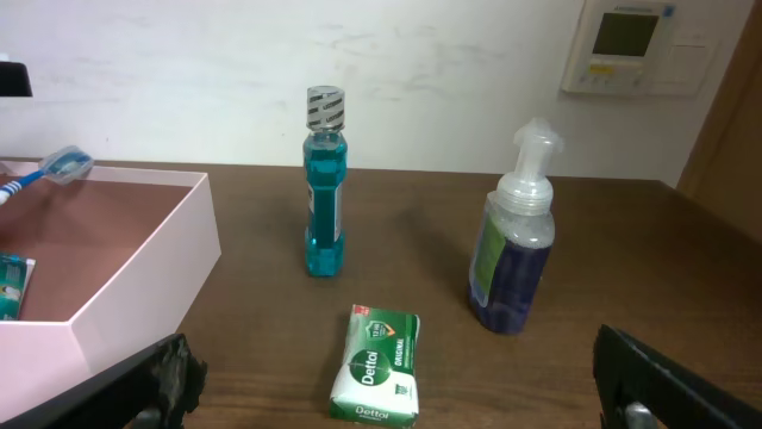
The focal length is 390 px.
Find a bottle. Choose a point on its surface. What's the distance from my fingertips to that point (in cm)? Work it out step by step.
Where the fingertips would meet: at (376, 355), depth ≈ 9.5 cm
Bottle: at (517, 234), depth ≈ 29.4 cm
Forward = object depth − fingertip depth = 29.4 − 9.5 = 19.9 cm
Right of the fingertips ≈ 10.7 cm
Down from the fingertips ≈ -1.9 cm
Total distance = √(forward² + right² + down²) = √(19.9² + 10.7² + (-1.9)²) = 22.7 cm
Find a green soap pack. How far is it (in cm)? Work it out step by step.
Position in the image: (374, 393)
Edge pixels: (344, 361), (413, 372)
Size in the image = √((413 − 344)² + (372 − 361)²) = 70 px
True size ≈ 4.7 cm
Depth = focal length × true size / size in the image = 390 × 4.7 / 70 = 26.2 cm
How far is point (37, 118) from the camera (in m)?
0.565
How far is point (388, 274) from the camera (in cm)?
39.7
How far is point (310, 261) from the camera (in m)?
0.380
